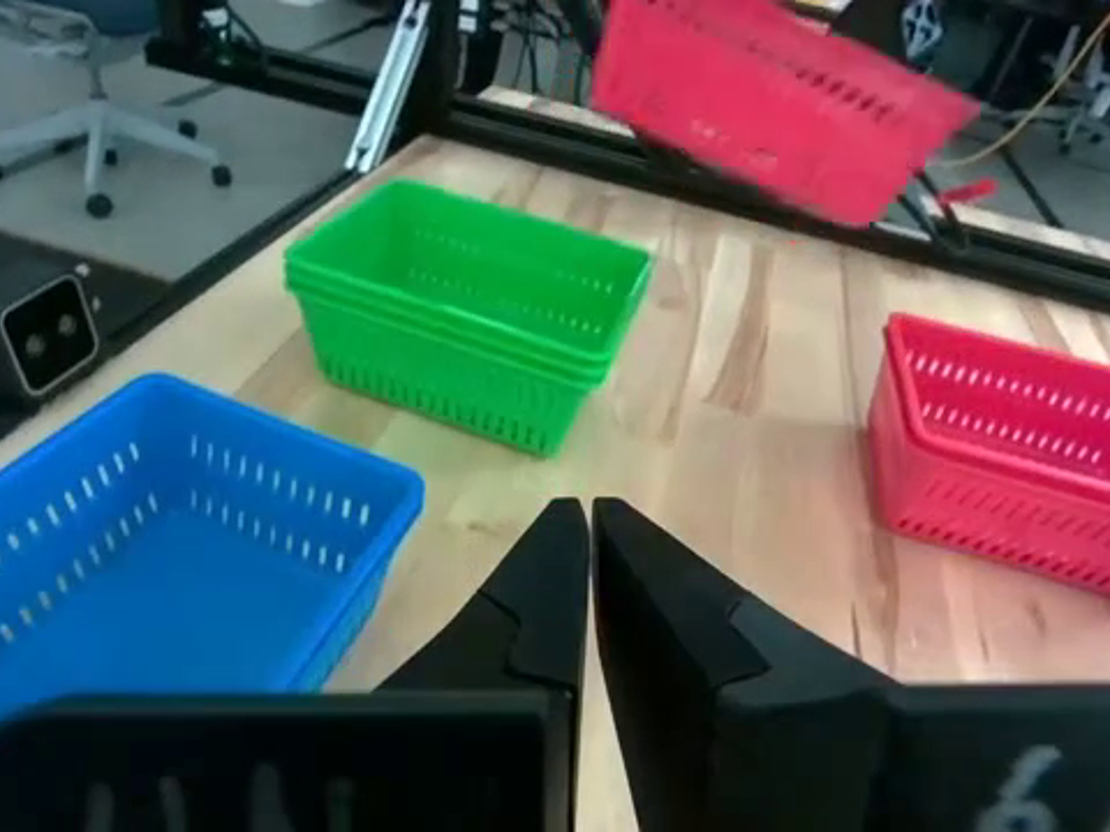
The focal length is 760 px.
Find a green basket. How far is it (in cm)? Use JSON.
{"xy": [468, 354], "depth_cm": 32.7}
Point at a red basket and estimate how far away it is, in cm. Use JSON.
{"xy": [1023, 500], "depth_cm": 32.1}
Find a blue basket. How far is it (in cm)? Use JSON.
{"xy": [158, 562], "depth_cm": 27.6}
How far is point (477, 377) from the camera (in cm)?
33.6
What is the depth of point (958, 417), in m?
0.414
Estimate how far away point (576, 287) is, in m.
0.409
